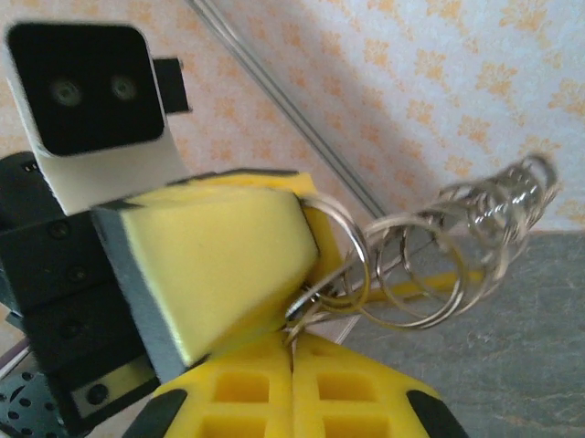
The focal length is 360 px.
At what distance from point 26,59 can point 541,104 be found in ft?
1.788

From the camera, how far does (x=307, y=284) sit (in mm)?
70

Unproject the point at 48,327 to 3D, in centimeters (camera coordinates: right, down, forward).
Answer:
(-7.4, 3.3, 10.6)

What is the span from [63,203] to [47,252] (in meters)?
0.026

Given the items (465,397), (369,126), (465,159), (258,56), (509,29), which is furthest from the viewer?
(258,56)

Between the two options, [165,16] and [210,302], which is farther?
[165,16]

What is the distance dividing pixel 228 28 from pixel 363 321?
695mm

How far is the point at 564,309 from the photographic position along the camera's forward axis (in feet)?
1.575

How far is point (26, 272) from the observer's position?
0.341 ft

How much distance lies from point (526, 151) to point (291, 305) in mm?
580

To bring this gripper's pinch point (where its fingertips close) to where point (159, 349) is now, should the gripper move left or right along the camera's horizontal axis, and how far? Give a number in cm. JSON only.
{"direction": "left", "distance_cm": 3.3}

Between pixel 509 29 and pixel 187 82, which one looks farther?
pixel 187 82

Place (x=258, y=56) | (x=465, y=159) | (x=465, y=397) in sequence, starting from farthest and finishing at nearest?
(x=258, y=56) → (x=465, y=159) → (x=465, y=397)

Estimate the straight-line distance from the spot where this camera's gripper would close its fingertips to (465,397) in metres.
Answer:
0.501

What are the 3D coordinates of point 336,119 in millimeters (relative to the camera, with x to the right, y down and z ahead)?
(88, -210, 772)

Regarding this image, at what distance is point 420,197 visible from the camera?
778 mm

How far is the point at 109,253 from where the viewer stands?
0.098 metres

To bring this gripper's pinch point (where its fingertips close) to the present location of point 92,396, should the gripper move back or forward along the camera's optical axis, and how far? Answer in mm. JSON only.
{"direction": "forward", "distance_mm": 20}

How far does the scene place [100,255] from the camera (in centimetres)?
11.5

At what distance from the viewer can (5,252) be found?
10.2 centimetres

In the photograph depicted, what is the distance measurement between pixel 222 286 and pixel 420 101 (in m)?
0.604

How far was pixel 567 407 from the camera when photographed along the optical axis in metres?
0.397

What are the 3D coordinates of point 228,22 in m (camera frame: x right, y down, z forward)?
(-0.145, -0.419, 0.766)

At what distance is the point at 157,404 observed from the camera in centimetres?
6.0

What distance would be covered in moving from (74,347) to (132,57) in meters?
0.099

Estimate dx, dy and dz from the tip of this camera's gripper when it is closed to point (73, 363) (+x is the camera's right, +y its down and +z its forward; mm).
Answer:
(-70, 11, 17)
